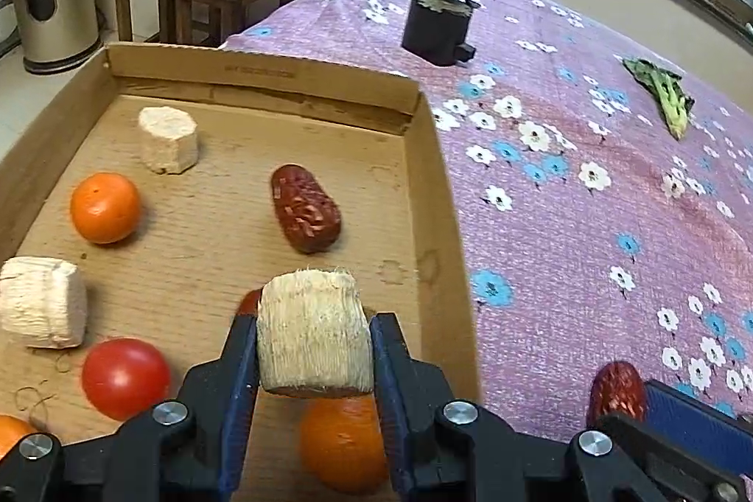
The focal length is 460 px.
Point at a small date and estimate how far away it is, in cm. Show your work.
Location: (309, 216)
Opposite edges: (276, 169), (329, 248)
Size in the image = √((329 - 276)² + (248 - 169)²) = 95 px
Physical size ≈ 4.4 cm
Depth = focal length × physical size / size in the image = 460 × 4.4 / 95 = 21.3 cm
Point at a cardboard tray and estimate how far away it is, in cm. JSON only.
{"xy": [211, 239], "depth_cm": 20.7}
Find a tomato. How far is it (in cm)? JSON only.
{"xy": [124, 372], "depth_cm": 13.1}
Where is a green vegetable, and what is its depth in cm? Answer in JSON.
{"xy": [657, 79], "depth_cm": 44.2}
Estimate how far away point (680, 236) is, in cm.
26.9
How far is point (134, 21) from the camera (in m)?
1.571
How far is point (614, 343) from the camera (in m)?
0.202
